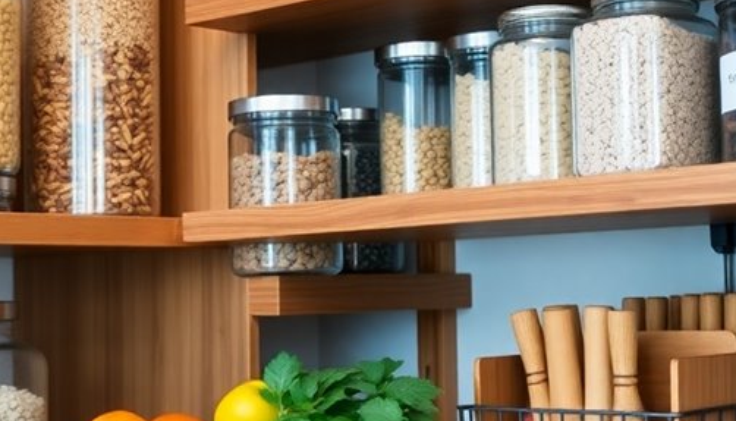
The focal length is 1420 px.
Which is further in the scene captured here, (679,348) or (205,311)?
(205,311)

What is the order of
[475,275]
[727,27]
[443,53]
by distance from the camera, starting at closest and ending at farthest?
[727,27] → [443,53] → [475,275]

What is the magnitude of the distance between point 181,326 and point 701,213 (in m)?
0.58

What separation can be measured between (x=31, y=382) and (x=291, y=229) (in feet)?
0.95

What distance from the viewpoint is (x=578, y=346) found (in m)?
1.17

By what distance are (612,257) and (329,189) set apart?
32cm

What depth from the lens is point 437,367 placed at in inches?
63.9

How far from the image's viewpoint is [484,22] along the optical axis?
1443 mm

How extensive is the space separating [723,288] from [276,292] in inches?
17.1

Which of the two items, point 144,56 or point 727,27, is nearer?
point 727,27

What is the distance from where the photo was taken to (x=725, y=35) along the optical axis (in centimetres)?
109

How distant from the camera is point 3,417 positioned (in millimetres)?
1288

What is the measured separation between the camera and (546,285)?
5.01ft

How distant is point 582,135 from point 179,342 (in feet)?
1.83

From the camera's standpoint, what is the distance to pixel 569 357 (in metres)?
1.16

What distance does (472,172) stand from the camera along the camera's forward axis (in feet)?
4.10

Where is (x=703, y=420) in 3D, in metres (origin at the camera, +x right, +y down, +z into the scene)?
(0.26, 0.16, 1.09)

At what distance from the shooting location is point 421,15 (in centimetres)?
140

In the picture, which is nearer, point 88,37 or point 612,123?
point 612,123

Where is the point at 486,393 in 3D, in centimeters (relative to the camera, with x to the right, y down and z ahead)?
(10, 16, 120)

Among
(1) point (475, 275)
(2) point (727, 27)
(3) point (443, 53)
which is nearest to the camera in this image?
(2) point (727, 27)

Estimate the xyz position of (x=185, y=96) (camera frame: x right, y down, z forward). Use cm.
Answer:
(-19, -12, 148)

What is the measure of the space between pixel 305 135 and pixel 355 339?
44cm
